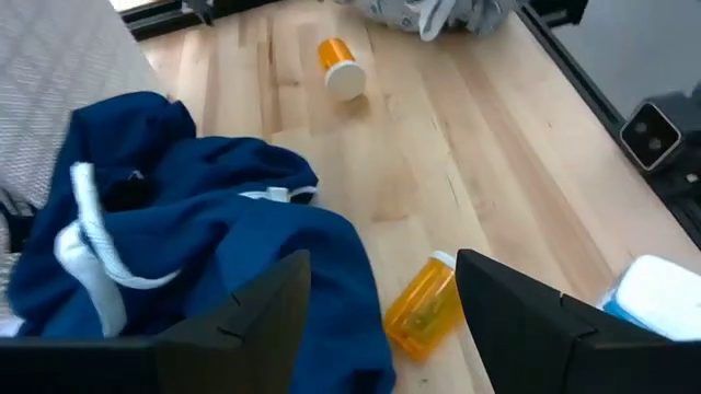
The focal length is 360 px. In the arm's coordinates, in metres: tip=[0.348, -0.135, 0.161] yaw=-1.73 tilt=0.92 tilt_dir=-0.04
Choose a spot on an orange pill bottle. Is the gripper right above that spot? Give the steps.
Orange pill bottle: at (422, 310)
Where the gripper would land: (409, 353)
Error right in the image ≈ 0.012 m
Error up in the image ≈ 0.024 m
Image right, in the arm's axes = (cos(yaw), sin(yaw)) = (cos(-1.73), sin(-1.73)) = (-0.159, -0.987)
Image up, in the arm's axes = (-sin(yaw), cos(yaw)) = (0.987, -0.159)
Move = error right × image right + error up × image up = 0.012 × (-0.159, -0.987) + 0.024 × (0.987, -0.159) = (0.022, -0.016) m
New position = tip + move = (0.348, -0.135) + (0.022, -0.016) = (0.370, -0.151) m
Length of the move = √(0.022² + (-0.016)²) = 0.027 m
Lined up (within 0.02 m)? 0.027 ≥ 0.02, so no
